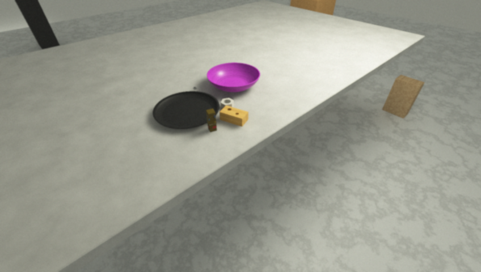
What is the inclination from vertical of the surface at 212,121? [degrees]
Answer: 1
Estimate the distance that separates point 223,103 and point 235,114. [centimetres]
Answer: 6.8
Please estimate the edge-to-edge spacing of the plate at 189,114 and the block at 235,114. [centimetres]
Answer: 0.9
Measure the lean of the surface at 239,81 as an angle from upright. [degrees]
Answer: 89
